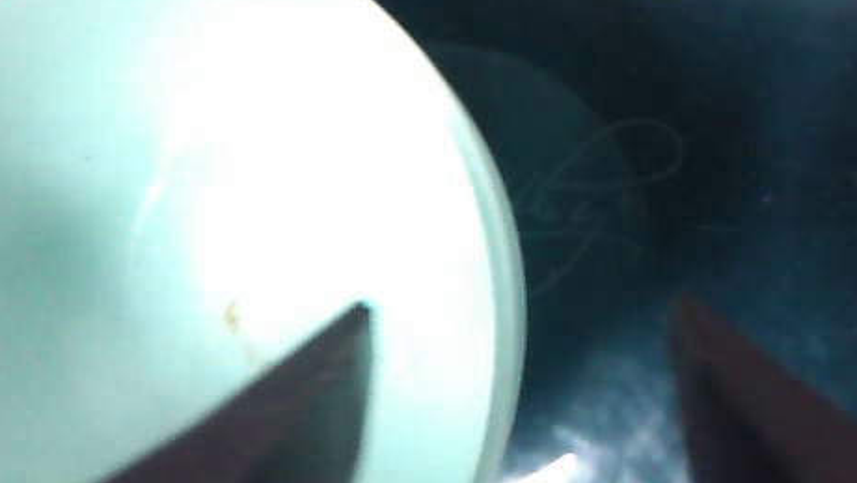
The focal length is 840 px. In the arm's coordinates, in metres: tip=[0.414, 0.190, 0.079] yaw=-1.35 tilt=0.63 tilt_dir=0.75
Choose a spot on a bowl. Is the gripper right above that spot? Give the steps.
Bowl: at (187, 241)
Where the gripper would land: (524, 326)
Offset right in the image ~ -0.081 m
Offset up in the image ~ 0.012 m
Image right, in the arm's axes = (cos(yaw), sin(yaw)) = (cos(-1.35), sin(-1.35)) = (0.219, -0.976)
Image up, in the arm's axes = (-sin(yaw), cos(yaw)) = (0.976, 0.219)
Move = offset right * image right + offset up * image up = -0.081 * (0.219, -0.976) + 0.012 * (0.976, 0.219) = (-0.006, 0.082) m
Target = tip + move = (0.414, 0.190) + (-0.006, 0.082) = (0.408, 0.272) m
Distance to move = sqrt((-0.006)**2 + 0.082**2) = 0.082 m
Lined up (within 0.02 m)? 0.082 >= 0.02, so no
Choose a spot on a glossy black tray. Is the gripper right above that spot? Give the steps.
Glossy black tray: at (800, 51)
Where the gripper would land: (524, 326)
Offset right in the image ~ 0.039 m
Offset up in the image ~ 0.048 m
Image right, in the arm's axes = (cos(yaw), sin(yaw)) = (cos(-1.35), sin(-1.35)) = (0.219, -0.976)
Image up, in the arm's axes = (-sin(yaw), cos(yaw)) = (0.976, 0.219)
Move = offset right * image right + offset up * image up = 0.039 * (0.219, -0.976) + 0.048 * (0.976, 0.219) = (0.055, -0.028) m
Target = tip + move = (0.414, 0.190) + (0.055, -0.028) = (0.469, 0.162) m
Distance to move = sqrt(0.055**2 + (-0.028)**2) = 0.062 m
Lined up (within 0.02 m)? 0.062 >= 0.02, so no
